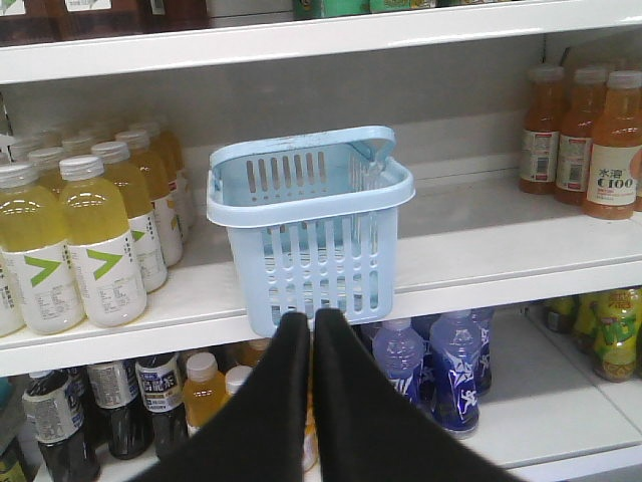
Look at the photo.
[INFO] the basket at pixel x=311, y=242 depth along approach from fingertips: 31.6cm
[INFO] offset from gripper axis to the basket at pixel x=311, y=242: right: 0.7cm and down: 11.5cm
